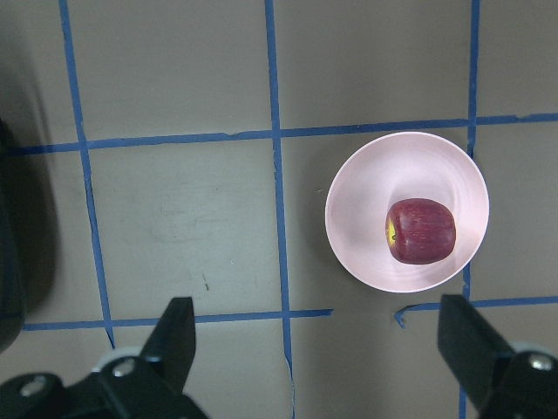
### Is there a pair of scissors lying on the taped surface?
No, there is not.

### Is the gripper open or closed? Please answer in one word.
Open

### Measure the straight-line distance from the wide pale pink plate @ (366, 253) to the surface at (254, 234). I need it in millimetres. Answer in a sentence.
It's about 145 millimeters.

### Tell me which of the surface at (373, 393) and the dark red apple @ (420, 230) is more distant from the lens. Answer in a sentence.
The surface at (373, 393) lies farther out.

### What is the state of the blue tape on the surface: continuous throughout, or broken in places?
Broken in places

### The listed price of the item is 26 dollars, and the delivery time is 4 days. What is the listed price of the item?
The listed price of the item is 26 dollars.

